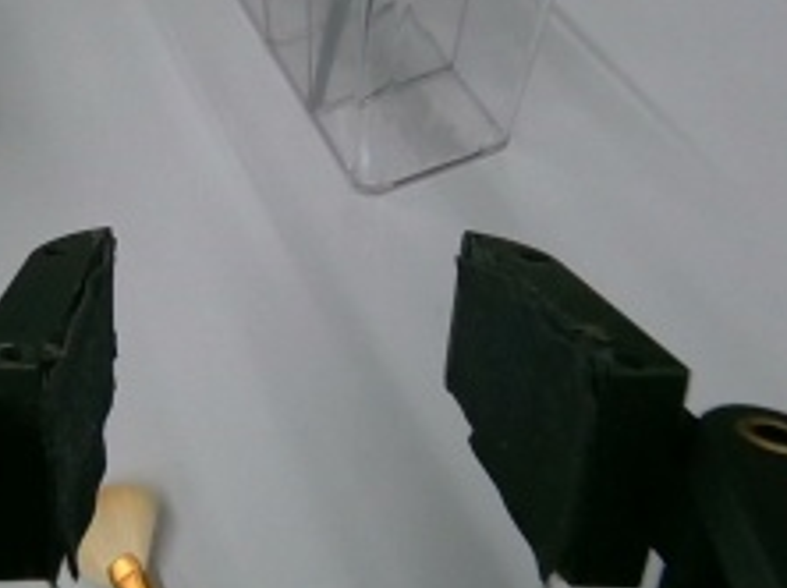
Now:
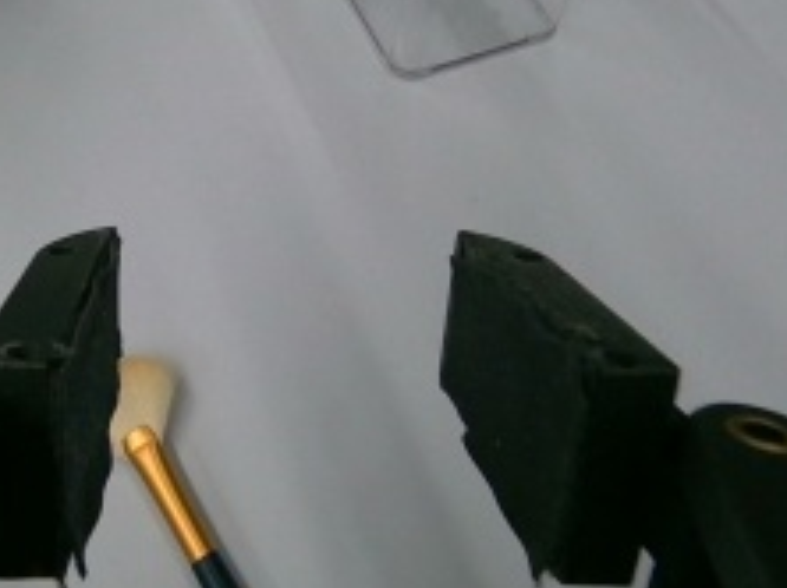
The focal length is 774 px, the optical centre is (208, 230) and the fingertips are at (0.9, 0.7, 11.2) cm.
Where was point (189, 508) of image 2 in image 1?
out of view
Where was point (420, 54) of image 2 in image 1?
[382, 170]
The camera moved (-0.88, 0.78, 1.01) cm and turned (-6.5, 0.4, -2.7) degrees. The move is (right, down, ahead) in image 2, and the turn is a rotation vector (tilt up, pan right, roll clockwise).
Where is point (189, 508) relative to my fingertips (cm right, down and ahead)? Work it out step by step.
Match in image 1: out of view, so can't triangulate
Depth by eye: about 18.5 cm
Right of the camera = (x - centre x) * depth / focal length = (189 - 208) * 18.5 / 774 = -0.5 cm
Down from the camera = (y - centre y) * depth / focal length = (508 - 230) * 18.5 / 774 = 6.6 cm
From the fingertips = (right, down, depth) - fingertips = (-0.5, 6.6, 18.5) - (0.9, 0.7, 11.2) = (-1.4, 5.9, 7.3) cm
Between the fingers? no
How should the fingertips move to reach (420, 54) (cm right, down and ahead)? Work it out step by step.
Match in image 1: (382, 170)
Lens distortion: small
Corrected for the turn = (382, 170) rotated by (6.5, -0.4, 2.7) degrees = (384, 89)
Shift in x = 384 - 420 = -36 px
Pixels from centre = 384 - 208 = 176 px
Depth = (focal length * move right - pixels from centre * move ahead) / shift = (774 * (-0.88) - 176 * 1.01) / (-36) = (-681.12 - 177.76) / (-36) = -858.88 / (-36) = 23.9 cm
Right of the camera = (x - centre x) * depth / focal length = (420 - 208) * 23.9 / 774 = 6.5 cm
Down from the camera = (y - centre y) * depth / focal length = (54 - 230) * 23.9 / 774 = -5.4 cm
From the fingertips = (right, down, depth) - fingertips = (6.5, -5.4, 23.9) - (0.9, 0.7, 11.2) = (5.6, -6.1, 12.7) cm
Between the fingers? no
